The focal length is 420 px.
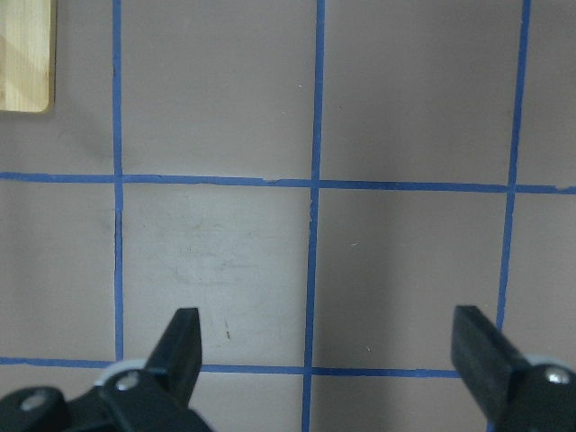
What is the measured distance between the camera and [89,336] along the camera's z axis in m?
0.52

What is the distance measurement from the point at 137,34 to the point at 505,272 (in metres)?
0.53

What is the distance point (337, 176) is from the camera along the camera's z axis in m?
0.51

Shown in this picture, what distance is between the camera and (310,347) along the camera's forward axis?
52.0cm

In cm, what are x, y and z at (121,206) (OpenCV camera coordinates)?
(-20.6, -1.4, 51.2)

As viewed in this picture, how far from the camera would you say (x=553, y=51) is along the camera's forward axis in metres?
0.50

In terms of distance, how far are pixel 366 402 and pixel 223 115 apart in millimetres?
397

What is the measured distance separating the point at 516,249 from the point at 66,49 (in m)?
0.60

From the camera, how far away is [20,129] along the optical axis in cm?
50.7

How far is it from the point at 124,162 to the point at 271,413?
360 millimetres

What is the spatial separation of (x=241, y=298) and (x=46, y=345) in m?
0.25

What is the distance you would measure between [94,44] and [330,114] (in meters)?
0.30

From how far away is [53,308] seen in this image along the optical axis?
517 mm

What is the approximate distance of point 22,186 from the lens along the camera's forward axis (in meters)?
0.51

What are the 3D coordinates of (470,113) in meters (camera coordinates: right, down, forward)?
(0.218, -0.126, 0.507)

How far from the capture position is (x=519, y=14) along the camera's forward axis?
501 mm

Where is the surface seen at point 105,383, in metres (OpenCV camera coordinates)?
(-0.044, 0.039, 0.098)

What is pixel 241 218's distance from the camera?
1.681ft
